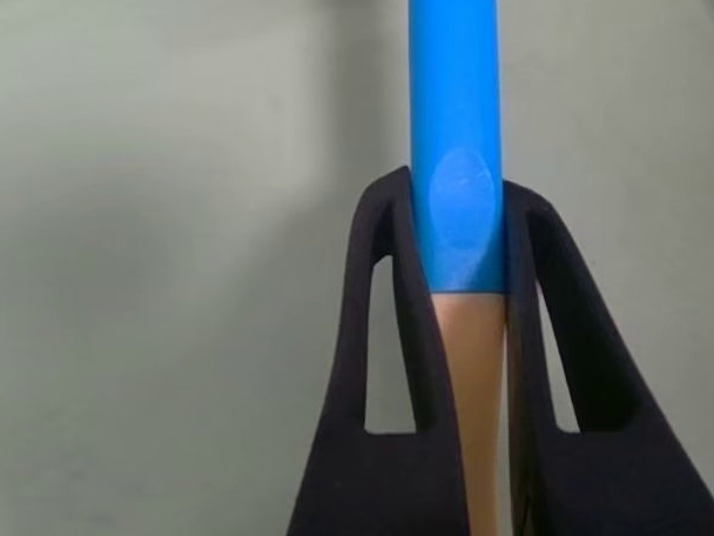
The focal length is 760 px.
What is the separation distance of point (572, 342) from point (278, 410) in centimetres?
7.6

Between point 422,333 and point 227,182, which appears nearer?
point 422,333

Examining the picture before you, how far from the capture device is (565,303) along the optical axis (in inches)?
3.81

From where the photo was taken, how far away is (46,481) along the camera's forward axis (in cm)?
15.5

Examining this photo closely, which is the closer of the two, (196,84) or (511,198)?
(511,198)

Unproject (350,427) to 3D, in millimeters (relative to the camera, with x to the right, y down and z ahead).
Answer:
(-1, 17, 81)

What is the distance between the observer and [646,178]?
0.158 metres

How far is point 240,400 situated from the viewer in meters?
0.155

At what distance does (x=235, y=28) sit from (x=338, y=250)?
0.193ft

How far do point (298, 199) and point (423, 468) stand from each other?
96mm

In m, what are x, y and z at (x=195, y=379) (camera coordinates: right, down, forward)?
(-0.032, 0.022, 0.157)

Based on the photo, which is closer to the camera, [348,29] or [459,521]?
[459,521]

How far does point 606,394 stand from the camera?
85 mm

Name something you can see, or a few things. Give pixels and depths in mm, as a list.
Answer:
- spoon (456, 69): 109 mm

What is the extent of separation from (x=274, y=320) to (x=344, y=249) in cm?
2.1

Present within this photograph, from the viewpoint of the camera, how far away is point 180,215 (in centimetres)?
16.5

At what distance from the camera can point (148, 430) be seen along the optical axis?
6.11 inches

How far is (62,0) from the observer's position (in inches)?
7.07
